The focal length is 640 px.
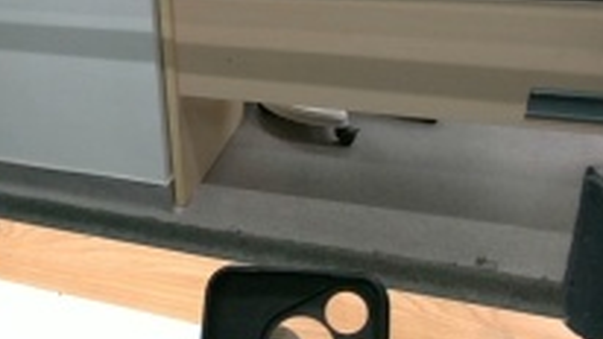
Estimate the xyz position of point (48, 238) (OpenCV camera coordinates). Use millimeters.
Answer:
(-217, 59, 523)

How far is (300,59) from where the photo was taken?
1433mm

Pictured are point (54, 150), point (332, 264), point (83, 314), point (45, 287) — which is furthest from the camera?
point (54, 150)

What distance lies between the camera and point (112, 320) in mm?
417

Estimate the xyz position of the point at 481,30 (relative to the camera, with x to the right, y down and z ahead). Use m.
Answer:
(0.352, -0.278, 1.319)

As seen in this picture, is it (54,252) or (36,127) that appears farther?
(36,127)

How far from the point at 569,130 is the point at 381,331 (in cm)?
124.3

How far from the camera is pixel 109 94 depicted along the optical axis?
154.6cm

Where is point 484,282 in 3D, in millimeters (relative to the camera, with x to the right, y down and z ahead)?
(397, 249, 1490)

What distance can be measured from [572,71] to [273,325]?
1207mm

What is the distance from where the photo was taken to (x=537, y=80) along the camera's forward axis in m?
1.350

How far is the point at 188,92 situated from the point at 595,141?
1327 millimetres

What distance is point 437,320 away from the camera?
0.462m

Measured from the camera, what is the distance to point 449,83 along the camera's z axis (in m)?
1.391

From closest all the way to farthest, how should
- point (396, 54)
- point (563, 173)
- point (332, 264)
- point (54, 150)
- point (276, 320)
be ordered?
point (276, 320)
point (396, 54)
point (332, 264)
point (54, 150)
point (563, 173)

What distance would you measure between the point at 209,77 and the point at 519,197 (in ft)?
2.962

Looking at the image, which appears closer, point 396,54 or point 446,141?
point 396,54

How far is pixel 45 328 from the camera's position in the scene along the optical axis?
15.98 inches

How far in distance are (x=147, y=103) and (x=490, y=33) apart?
2.586 ft

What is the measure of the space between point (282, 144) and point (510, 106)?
820 millimetres

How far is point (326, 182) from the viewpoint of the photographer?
1844 mm

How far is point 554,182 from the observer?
1.889m

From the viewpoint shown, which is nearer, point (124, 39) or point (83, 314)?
point (83, 314)
